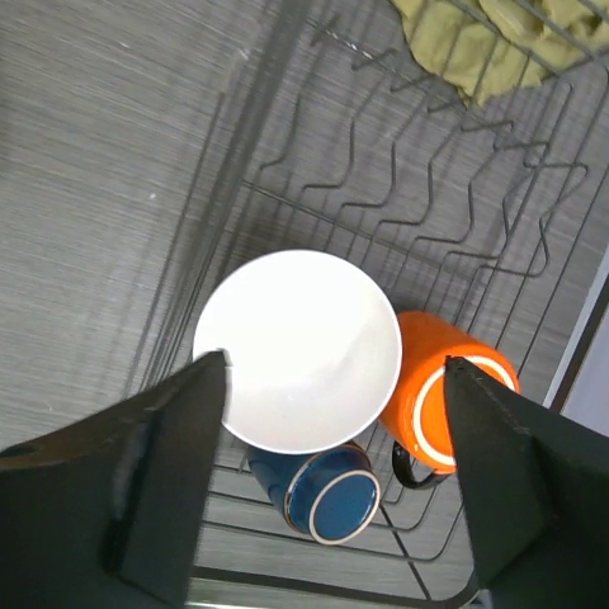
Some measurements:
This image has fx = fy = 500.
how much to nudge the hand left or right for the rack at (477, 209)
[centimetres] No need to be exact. right: 11
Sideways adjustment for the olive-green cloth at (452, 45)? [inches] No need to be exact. right: 3
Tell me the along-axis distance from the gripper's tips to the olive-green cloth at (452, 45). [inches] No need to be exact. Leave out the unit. 11
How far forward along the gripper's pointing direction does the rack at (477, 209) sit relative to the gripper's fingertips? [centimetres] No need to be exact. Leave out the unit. 23
